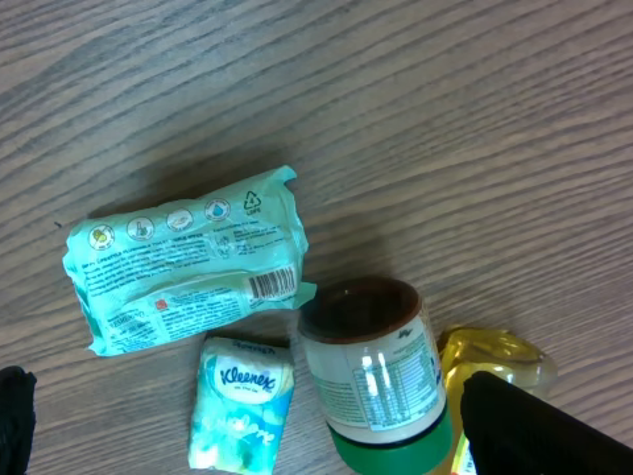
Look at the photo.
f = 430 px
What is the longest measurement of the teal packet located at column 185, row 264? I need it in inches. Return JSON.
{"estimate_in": 4.7}
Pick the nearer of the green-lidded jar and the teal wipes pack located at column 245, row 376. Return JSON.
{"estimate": "green-lidded jar"}
